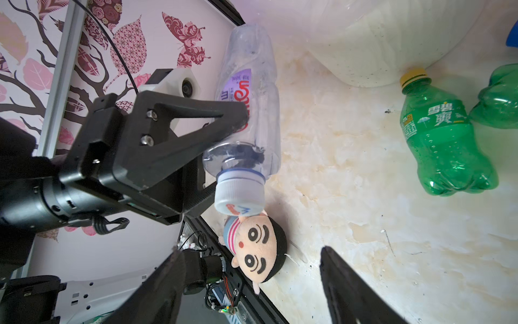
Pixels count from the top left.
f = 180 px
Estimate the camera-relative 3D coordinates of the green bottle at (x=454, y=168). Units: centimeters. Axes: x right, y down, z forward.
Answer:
(22.4, 1.5, 20.1)
